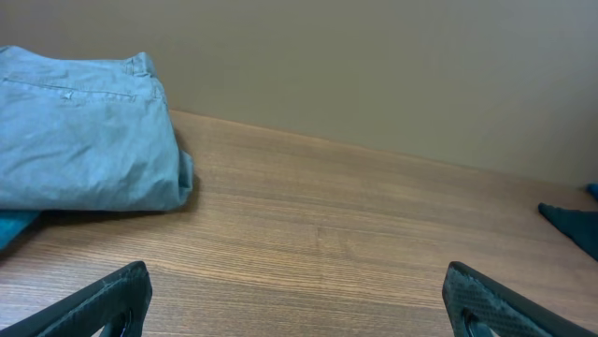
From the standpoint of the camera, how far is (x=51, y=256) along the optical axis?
0.267 meters

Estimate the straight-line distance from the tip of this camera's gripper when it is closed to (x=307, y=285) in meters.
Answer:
0.225

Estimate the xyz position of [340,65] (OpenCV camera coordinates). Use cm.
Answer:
(7.3, -18.7, 54.4)

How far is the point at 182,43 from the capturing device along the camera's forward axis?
0.517 metres

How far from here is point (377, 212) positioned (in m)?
0.442

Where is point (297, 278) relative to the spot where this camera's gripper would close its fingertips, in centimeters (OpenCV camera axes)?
(-0.1, 7.7, 21.4)

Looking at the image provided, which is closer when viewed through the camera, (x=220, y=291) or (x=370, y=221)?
(x=220, y=291)

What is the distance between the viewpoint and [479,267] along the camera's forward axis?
388mm

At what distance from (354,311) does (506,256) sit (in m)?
0.275

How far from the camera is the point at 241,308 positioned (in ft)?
0.877

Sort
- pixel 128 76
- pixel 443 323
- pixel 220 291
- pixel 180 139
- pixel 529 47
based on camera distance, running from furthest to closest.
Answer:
1. pixel 529 47
2. pixel 180 139
3. pixel 128 76
4. pixel 443 323
5. pixel 220 291

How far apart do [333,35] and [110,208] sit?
16.60 inches

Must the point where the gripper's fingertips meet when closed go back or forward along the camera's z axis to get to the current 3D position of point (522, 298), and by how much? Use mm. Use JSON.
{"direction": "back", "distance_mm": 27}

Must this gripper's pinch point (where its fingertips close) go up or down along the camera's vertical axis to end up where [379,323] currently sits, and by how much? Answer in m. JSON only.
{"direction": "down", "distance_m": 0.112}

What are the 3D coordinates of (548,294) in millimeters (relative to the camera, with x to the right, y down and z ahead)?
(310, 156, 375)

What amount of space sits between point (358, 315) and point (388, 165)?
1.159ft

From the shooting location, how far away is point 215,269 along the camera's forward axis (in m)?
0.296

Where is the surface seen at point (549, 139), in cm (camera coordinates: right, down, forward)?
(53.5, -6.5, 64.1)

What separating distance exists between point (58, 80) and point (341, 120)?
446 millimetres

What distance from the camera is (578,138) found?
2.104 ft

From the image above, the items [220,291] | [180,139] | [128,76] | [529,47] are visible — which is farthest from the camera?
[529,47]

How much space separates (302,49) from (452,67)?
10.92 inches

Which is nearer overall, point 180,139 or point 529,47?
point 180,139

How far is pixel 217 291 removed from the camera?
0.275 meters

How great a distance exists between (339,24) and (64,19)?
0.450 m

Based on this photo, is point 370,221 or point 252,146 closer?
point 370,221

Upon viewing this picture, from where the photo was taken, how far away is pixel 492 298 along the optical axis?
7.2cm
